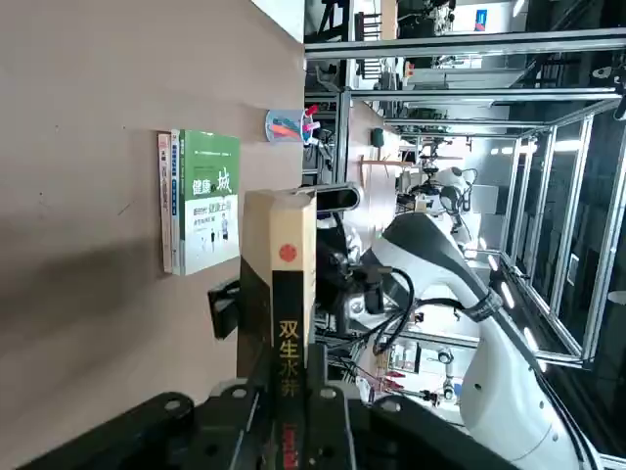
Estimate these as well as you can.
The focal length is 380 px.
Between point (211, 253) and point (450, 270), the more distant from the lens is point (211, 253).
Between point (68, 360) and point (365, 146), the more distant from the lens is point (365, 146).
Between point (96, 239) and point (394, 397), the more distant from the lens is point (96, 239).
